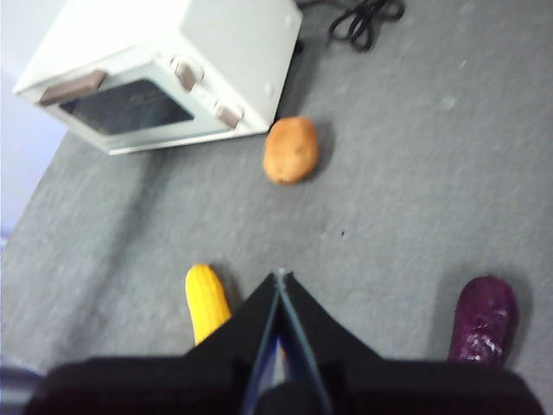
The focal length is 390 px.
Q1. To aim at the oven, where should the TCP go, across and up or down (centimeters)?
A1. left by 13.0 centimetres; up by 6.1 centimetres

Q2. How far away is the potato from the hand's fingertips (centimeters)?
A2. approximately 32.0 centimetres

Q3. By how much should the gripper move forward to bring its tips level with the oven (centimeters)?
A3. approximately 34.6 centimetres

